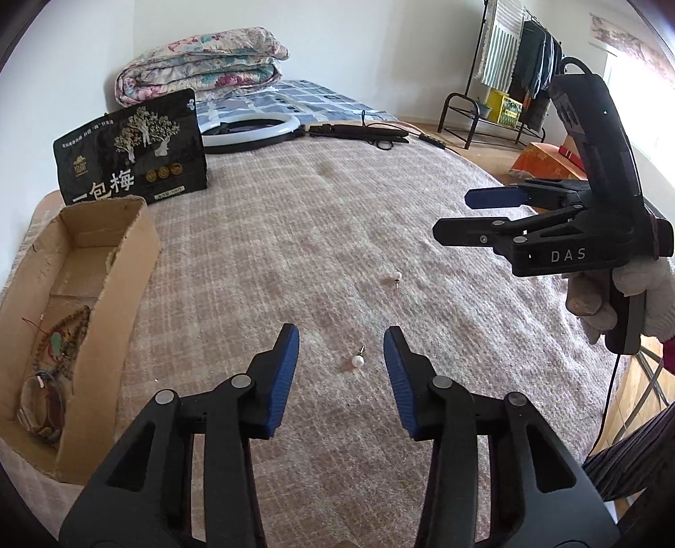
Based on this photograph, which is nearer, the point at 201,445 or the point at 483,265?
the point at 201,445

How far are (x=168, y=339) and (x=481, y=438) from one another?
0.259 m

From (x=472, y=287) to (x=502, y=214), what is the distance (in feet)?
0.660

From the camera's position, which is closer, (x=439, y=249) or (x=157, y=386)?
(x=157, y=386)

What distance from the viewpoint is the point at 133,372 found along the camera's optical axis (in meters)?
0.151

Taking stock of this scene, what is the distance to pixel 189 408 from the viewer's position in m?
0.066

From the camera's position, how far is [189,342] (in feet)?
0.588

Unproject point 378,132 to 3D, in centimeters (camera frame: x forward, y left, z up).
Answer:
(48.8, -8.7, 29.8)

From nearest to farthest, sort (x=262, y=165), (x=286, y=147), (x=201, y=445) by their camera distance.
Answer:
(x=201, y=445) < (x=262, y=165) < (x=286, y=147)

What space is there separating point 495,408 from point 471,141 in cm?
218.8

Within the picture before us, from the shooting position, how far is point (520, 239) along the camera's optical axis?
0.104 metres

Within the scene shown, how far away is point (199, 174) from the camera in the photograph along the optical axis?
11.94 inches

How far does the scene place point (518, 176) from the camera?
4.399 feet

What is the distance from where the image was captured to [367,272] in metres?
0.247

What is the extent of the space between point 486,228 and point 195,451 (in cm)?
23.5

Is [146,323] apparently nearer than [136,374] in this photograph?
No

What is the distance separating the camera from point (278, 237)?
27.0 centimetres

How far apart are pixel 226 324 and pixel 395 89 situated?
6.702ft

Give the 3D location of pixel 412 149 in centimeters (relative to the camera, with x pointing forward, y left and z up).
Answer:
(49.2, -15.9, 26.1)

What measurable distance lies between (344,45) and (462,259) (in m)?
1.704

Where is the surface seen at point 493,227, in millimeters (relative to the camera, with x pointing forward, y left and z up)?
(130, -90, 26)

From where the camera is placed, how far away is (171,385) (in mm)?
153

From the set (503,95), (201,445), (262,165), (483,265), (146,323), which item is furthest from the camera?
(503,95)
